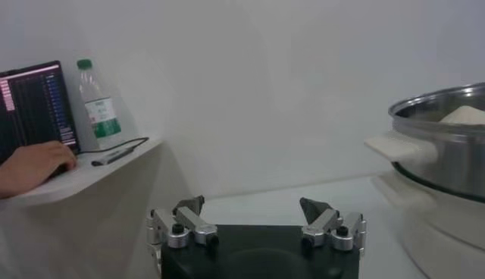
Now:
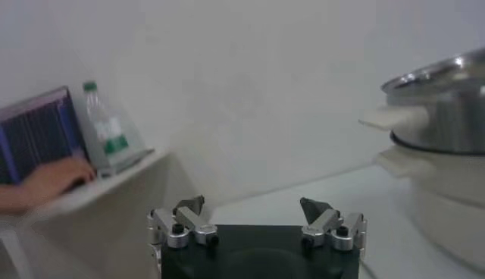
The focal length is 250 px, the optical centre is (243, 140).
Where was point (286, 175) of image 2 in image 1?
[278, 177]
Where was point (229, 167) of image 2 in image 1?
[222, 163]
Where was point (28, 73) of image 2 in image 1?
[16, 42]
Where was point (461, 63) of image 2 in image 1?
[468, 94]
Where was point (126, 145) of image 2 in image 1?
[118, 131]
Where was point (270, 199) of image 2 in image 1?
[261, 199]
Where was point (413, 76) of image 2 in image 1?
[420, 100]
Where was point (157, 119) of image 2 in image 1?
[153, 106]
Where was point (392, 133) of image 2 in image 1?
[396, 161]
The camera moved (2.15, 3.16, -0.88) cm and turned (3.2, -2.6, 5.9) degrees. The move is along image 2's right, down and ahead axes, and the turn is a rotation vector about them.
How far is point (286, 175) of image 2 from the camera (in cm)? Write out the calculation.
Match in image 1: (278, 177)
Lens distortion: small
With the camera's turn undone = (278, 177) rotated by (-3.2, 2.6, -5.9) degrees = (294, 187)
Parallax in y = 187 - 175 = 12 px
Pixels from centre = 187 - 140 = 47 px
Depth = (focal length * move down - pixels from centre * move ahead) / parallax = (250 * 3.16 - 47 * (-0.88)) / 12 = (790 - (-41.36)) / 12 = 831.36 / 12 = 69.3 cm
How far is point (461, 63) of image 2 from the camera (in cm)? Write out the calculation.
Match in image 1: (468, 94)
Lens distortion: small
With the camera's turn undone = (468, 94) rotated by (-3.2, 2.6, -5.9) degrees = (481, 83)
Parallax in x = 481 - 461 = 20 px
Pixels from centre = 481 - 243 = 238 px
Depth = (focal length * move right - pixels from centre * move ahead) / parallax = (250 * 2.15 - 238 * (-0.88)) / 20 = (537.5 - (-209.44)) / 20 = 746.94 / 20 = 37.3 cm
